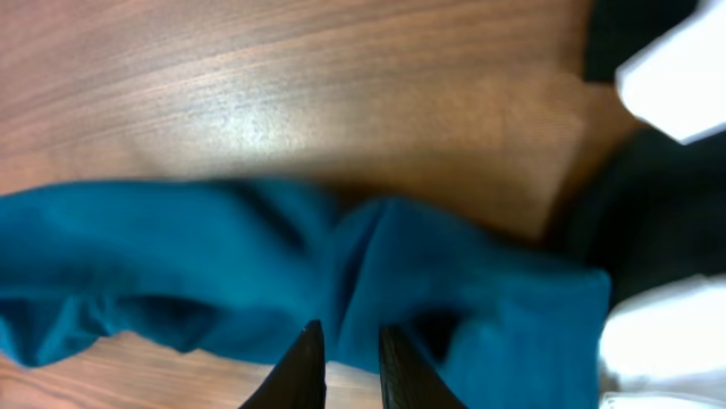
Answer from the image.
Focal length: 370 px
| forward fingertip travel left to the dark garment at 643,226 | 10.7 cm |
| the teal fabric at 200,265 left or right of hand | Left |
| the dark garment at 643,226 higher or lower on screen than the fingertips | Higher |
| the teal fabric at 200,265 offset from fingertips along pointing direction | 22.2 cm |
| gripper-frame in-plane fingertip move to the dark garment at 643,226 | 15.6 cm right; 2.4 cm down |
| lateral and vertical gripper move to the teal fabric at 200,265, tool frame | 15.4 cm left; 12.8 cm down |
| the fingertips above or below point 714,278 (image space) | Below |
